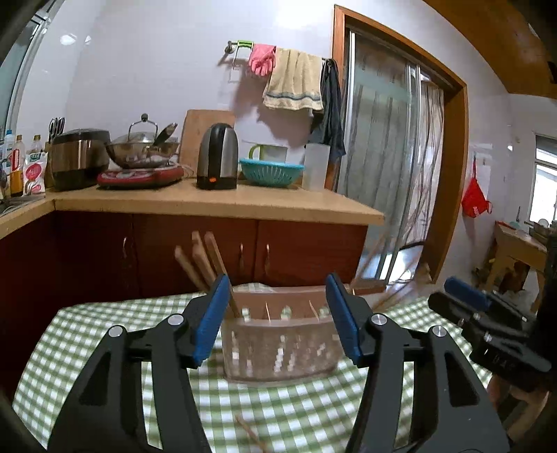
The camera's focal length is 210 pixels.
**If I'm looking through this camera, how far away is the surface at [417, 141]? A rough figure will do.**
Approximately 130 centimeters.

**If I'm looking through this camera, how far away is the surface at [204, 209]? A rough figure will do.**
Approximately 52 centimeters.

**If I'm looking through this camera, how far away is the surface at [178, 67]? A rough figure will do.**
Approximately 81 centimeters.

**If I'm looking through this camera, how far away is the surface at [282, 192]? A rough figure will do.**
Approximately 79 centimeters.

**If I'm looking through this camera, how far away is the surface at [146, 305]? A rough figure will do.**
Approximately 39 centimeters.

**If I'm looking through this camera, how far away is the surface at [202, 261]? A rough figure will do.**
Approximately 16 centimeters.

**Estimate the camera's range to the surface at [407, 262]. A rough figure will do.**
Approximately 193 centimeters.

